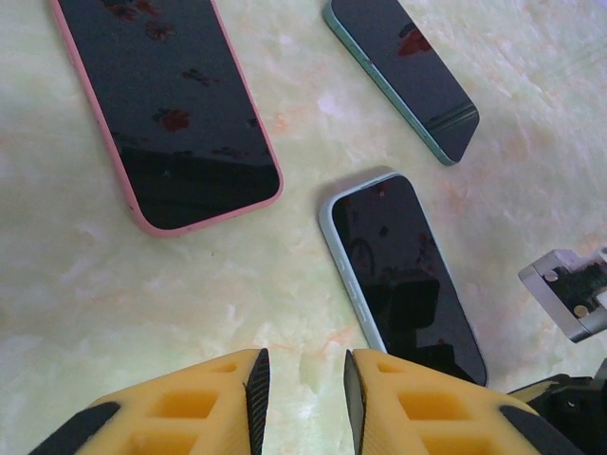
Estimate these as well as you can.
Suppose someone nudged the teal-rimmed phone @ (403, 71) farther from the gripper. In the camera's view, would it shift left or right?
Right.
To slide the teal-rimmed phone @ (403, 71) away from the pink-rimmed phone @ (172, 114), which way should I push it, right or left, from the camera's view?
Right.
Relative to the pink-rimmed phone @ (172, 114), does the teal-rimmed phone @ (403, 71) belong to the background or the foreground of the shot?
The background.
If the robot turned its wrist camera as little as possible so that the pink-rimmed phone @ (172, 114) ended up dead centre, would it turn right or left?
Left.
